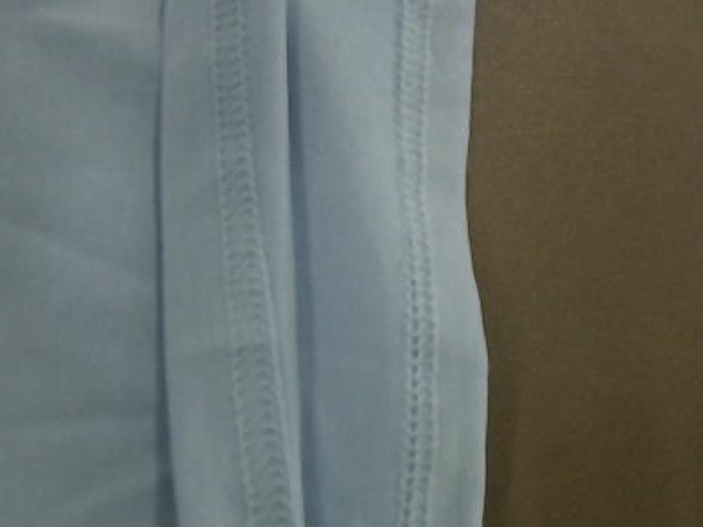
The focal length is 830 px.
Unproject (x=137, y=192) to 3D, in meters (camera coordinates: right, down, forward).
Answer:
(-0.043, -0.014, 0.171)

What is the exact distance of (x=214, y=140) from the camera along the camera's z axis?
0.175 metres

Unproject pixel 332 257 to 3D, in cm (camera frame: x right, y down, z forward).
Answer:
(-0.4, -0.1, 17.2)

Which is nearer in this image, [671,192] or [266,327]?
[266,327]

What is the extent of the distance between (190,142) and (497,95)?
0.071 meters

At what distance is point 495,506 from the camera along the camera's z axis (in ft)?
0.546

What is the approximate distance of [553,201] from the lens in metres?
0.186

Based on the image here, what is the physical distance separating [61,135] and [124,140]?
1.2 centimetres

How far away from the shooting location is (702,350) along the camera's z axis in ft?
0.596

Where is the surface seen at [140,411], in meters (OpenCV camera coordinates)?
(-0.040, 0.028, 0.161)

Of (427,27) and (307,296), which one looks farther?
(427,27)

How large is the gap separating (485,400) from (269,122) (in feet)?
0.243

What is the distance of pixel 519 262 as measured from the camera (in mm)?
181

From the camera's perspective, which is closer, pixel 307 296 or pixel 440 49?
pixel 307 296

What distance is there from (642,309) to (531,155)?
0.043 metres

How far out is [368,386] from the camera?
16.7cm

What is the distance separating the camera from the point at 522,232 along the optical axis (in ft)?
0.602

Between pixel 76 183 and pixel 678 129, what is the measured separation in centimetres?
13.7

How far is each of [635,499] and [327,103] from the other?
0.351 feet

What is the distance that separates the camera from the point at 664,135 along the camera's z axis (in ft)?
0.640

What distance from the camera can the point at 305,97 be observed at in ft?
0.594
